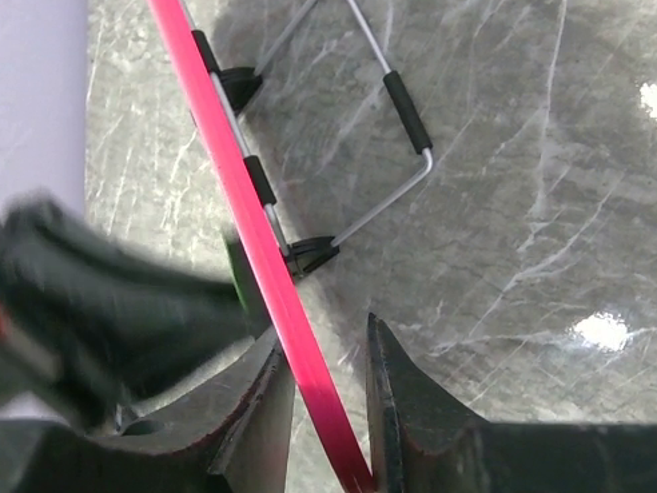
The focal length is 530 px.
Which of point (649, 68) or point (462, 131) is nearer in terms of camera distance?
point (649, 68)

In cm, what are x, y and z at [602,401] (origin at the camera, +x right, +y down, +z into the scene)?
(13.6, 7.7, 25.1)

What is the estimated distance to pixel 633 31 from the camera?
0.738 ft

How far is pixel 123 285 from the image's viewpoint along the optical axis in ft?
0.75

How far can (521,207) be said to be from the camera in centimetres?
27.1

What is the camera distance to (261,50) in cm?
41.2

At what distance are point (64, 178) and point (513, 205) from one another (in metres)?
0.63

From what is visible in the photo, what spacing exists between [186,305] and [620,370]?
8.23 inches

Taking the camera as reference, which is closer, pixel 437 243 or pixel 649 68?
pixel 649 68

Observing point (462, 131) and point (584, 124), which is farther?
point (462, 131)

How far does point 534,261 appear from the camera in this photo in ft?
0.88

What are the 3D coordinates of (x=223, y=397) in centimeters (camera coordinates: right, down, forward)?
(-1.7, 2.5, 8.7)

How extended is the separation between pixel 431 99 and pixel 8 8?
549 mm

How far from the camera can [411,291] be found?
0.33m

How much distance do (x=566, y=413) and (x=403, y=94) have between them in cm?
20.2

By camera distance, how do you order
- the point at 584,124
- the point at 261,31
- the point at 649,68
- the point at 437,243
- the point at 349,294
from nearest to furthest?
the point at 649,68 < the point at 584,124 < the point at 437,243 < the point at 349,294 < the point at 261,31

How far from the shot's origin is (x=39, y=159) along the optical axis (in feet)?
2.25

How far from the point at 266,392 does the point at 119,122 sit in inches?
23.09

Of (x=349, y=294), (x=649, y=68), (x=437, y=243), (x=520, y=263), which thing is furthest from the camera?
(x=349, y=294)

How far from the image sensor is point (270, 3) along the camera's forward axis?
397 mm

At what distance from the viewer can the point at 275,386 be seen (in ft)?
0.35

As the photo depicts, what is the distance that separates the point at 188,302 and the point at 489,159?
0.566 feet

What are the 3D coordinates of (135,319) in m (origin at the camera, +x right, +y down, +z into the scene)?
(-0.087, 0.033, 0.238)
